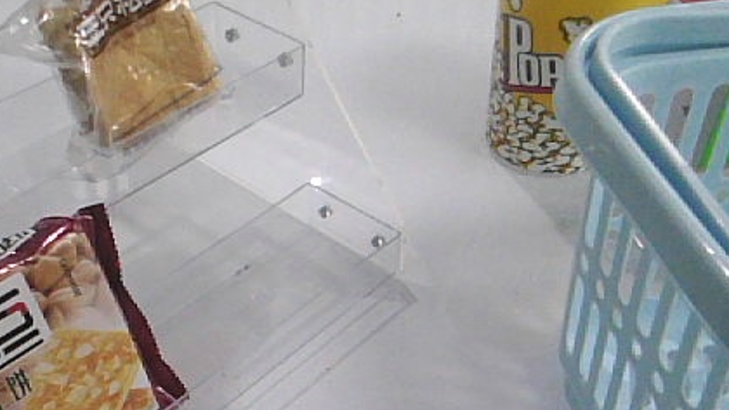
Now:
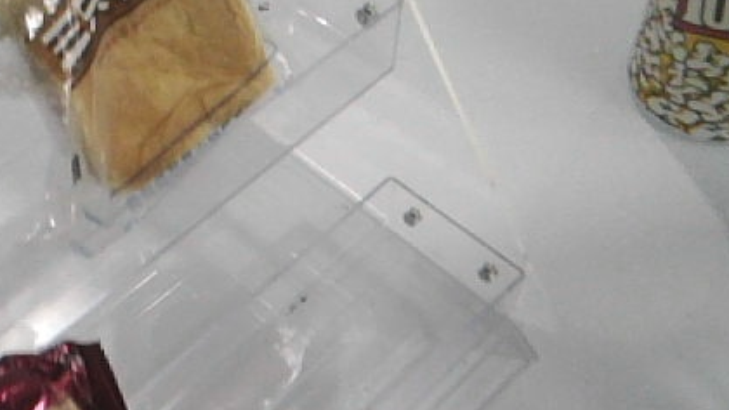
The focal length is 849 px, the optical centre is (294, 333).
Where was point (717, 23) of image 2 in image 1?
[529, 81]
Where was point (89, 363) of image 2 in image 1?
[96, 220]
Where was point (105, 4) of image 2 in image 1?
[113, 17]
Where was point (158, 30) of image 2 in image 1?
[145, 45]
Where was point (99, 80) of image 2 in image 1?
[108, 71]
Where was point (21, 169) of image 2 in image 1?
[47, 196]
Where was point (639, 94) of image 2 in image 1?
[492, 147]
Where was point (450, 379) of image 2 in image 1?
[353, 313]
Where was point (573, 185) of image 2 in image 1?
[446, 200]
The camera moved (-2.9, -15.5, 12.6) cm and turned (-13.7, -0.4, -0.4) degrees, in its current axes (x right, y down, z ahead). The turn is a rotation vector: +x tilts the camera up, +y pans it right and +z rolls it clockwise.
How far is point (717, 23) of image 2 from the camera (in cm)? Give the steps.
Match in image 1: (529, 81)
Lens distortion: small
Without the rotation = (529, 81) rotated by (13.7, 0.4, 0.4) degrees = (564, -161)
Disparity in y = -161 - 23 = -184 px
Pixels from centre = -161 - 333 = -494 px
Depth = (focal length * move down - pixels from centre * move ahead) / disparity = (849 * (-15.5) - (-494) * 12.6) / (-184) = (-13159.5 - (-6224.4)) / (-184) = -6935.1 / (-184) = 37.7 cm
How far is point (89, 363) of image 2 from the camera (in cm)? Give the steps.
Match in image 1: (96, 220)
Lens distortion: small
Without the rotation = (96, 220) rotated by (13.7, 0.4, 0.4) degrees = (91, 1)
Disparity in y = 1 - 363 = -362 px
Pixels from centre = 1 - 333 = -332 px
Depth = (focal length * move down - pixels from centre * move ahead) / disparity = (849 * (-15.5) - (-332) * 12.6) / (-362) = (-13159.5 - (-4183.2)) / (-362) = -8976.3 / (-362) = 24.8 cm
